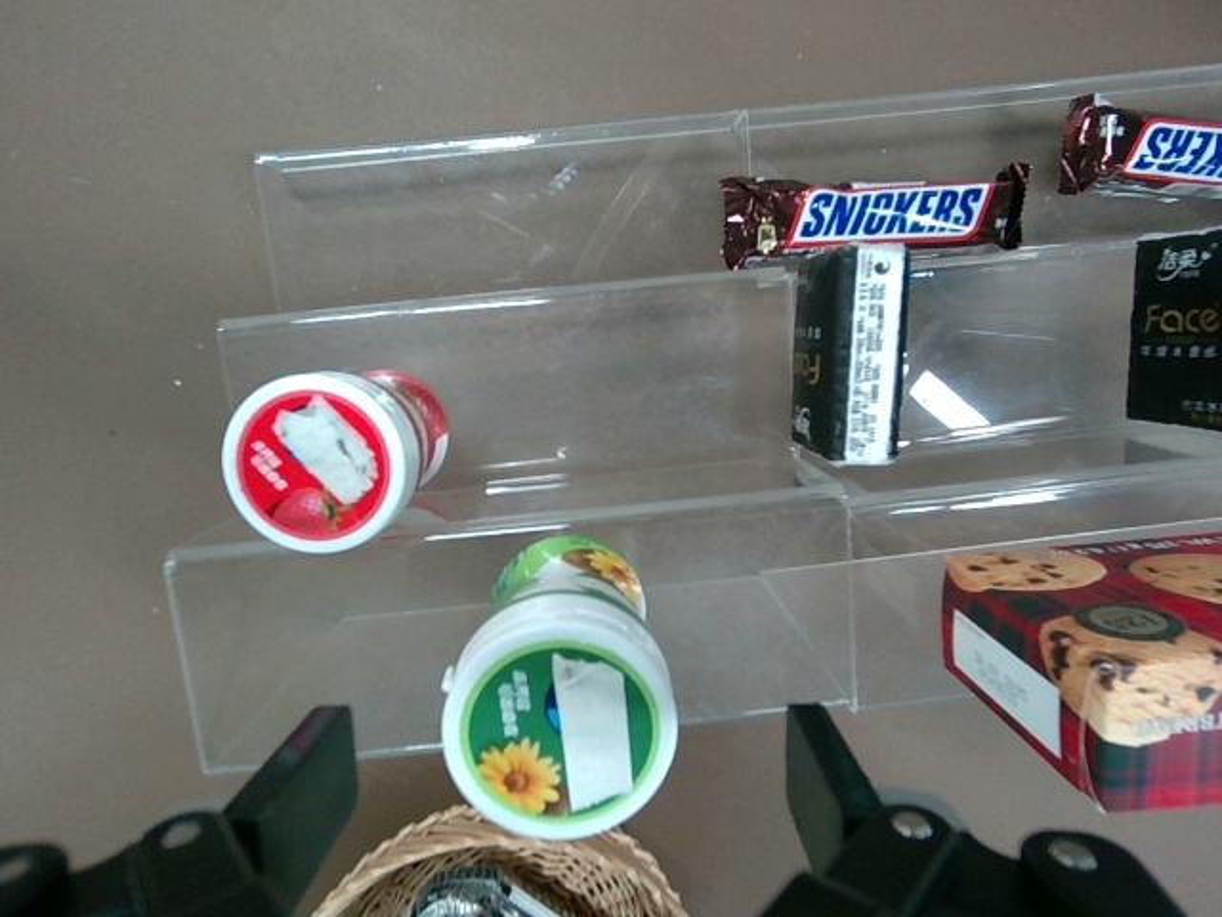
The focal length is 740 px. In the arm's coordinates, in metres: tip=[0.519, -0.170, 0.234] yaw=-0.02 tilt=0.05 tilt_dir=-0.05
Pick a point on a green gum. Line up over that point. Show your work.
Green gum: pixel (560, 713)
Going straight down, the gripper lands at: (574, 689)
Offset right in the image ≈ -0.004 m
Offset up in the image ≈ -0.006 m
Image right, in the arm's axes = (cos(yaw), sin(yaw)) = (cos(-0.02), sin(-0.02)) = (1.000, -0.020)
Image up, in the arm's axes = (-sin(yaw), cos(yaw)) = (0.020, 1.000)
Move = offset right × image right + offset up × image up = -0.004 × (1.000, -0.020) + (-0.006) × (0.020, 1.000) = (-0.004, -0.006) m
Target = tip + move = (0.519, -0.170) + (-0.004, -0.006) = (0.515, -0.176) m
Length of the move = √((-0.004)² + (-0.006)²) = 0.007 m
Lined up to begin with (within 0.02 m)? 0.007 < 0.02, so yes
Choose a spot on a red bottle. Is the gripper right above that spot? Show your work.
Red bottle: pixel (327, 455)
Going straight down, the gripper lands at: (574, 689)
Offset right in the image ≈ -0.073 m
Offset up in the image ≈ 0.048 m
Image right, in the arm's axes = (cos(yaw), sin(yaw)) = (cos(-0.02), sin(-0.02)) = (1.000, -0.020)
Image up, in the arm's axes = (-sin(yaw), cos(yaw)) = (0.020, 1.000)
Move = offset right × image right + offset up × image up = -0.073 × (1.000, -0.020) + 0.048 × (0.020, 1.000) = (-0.072, 0.049) m
Target = tip + move = (0.519, -0.170) + (-0.072, 0.049) = (0.447, -0.121) m
Length of the move = √((-0.072)² + 0.049²) = 0.087 m
Lined up (within 0.02 m)? 0.087 ≥ 0.02, so no
